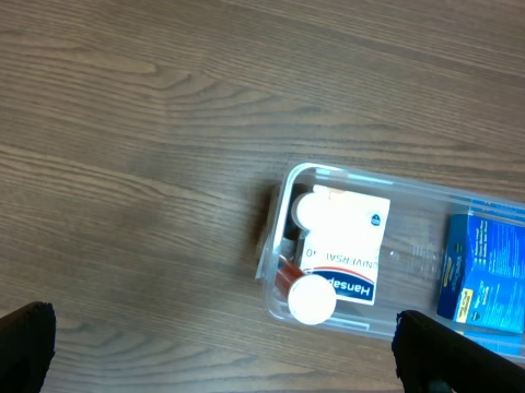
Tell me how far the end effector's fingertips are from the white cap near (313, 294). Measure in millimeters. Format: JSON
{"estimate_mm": 165}
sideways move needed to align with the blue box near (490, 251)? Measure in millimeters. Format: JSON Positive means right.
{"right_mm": 277}
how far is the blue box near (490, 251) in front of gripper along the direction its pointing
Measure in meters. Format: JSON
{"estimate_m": 0.232}
